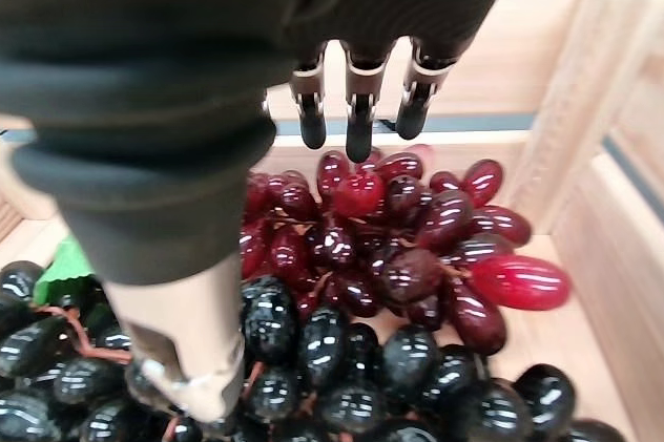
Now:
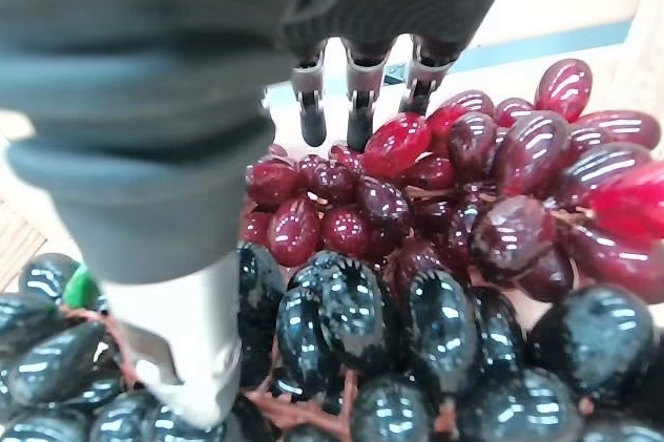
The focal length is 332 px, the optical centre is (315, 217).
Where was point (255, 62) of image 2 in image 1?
on the gripper
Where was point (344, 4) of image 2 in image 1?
on the gripper
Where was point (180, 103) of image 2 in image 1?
on the gripper
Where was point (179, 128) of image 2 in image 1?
on the gripper
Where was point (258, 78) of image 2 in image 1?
on the gripper
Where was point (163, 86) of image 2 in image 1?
on the gripper
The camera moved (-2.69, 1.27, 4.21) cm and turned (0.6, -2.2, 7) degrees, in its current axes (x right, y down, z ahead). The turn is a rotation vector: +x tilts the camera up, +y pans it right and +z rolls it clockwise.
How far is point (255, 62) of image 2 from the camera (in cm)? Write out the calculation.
Match in image 1: it moves with the camera, so can't triangulate
Depth by eye ≈ 5.2 cm
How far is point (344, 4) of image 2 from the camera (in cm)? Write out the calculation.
Match in image 1: it moves with the camera, so can't triangulate
Depth by eye ≈ 6.1 cm
